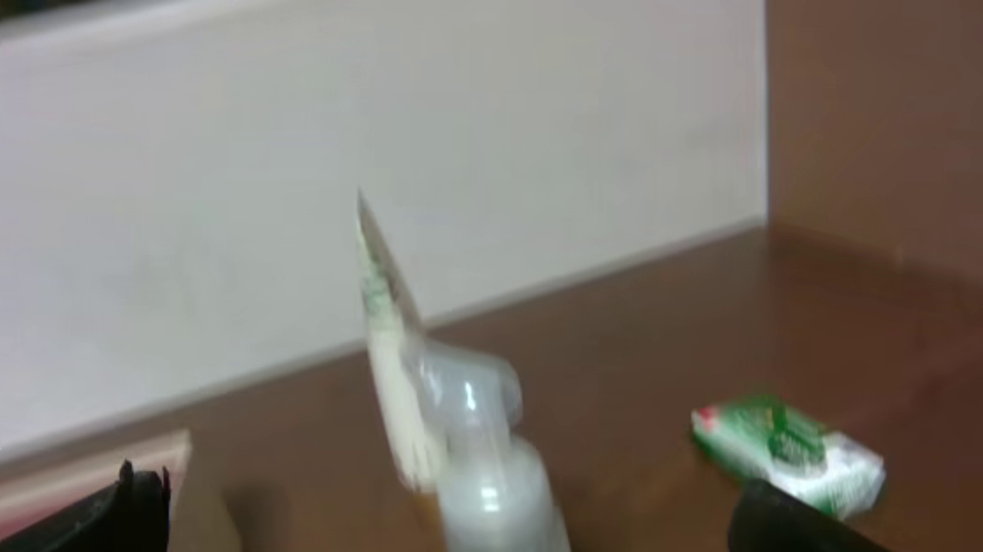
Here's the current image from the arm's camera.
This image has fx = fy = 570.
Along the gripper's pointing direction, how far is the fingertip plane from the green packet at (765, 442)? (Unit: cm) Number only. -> 20.0
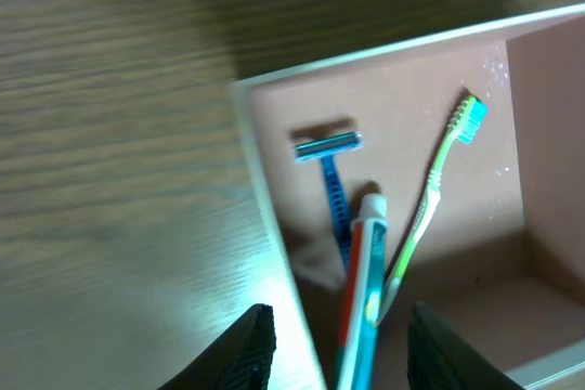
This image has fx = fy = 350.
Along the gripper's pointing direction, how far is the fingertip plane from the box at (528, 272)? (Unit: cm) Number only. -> 15.9
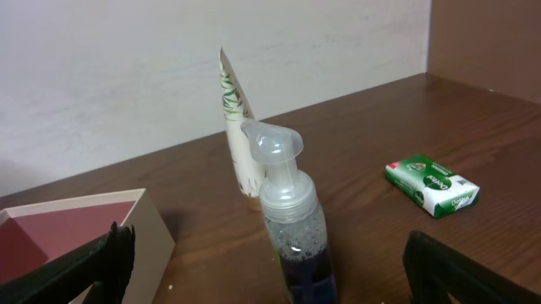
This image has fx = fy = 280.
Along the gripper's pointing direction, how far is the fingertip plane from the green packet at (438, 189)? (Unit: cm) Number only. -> 18.4
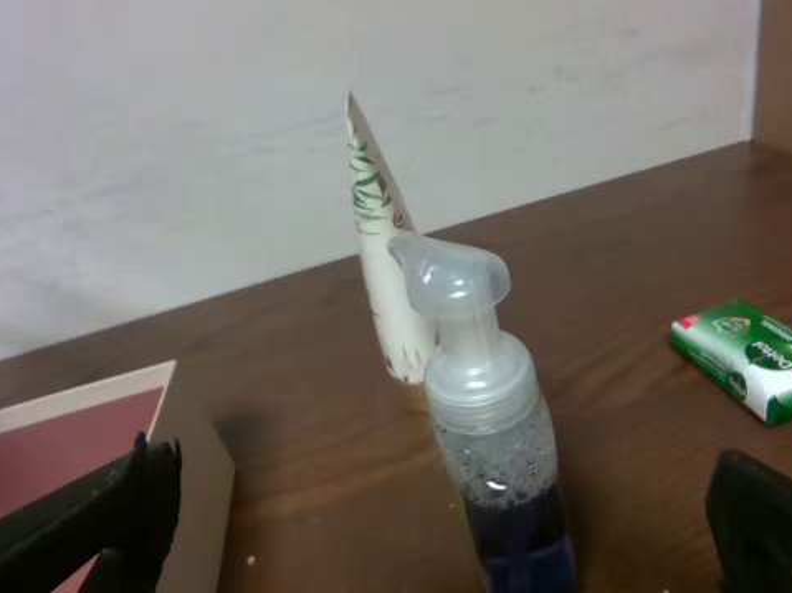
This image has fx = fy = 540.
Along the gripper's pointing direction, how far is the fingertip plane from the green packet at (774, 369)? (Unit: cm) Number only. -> 18.4
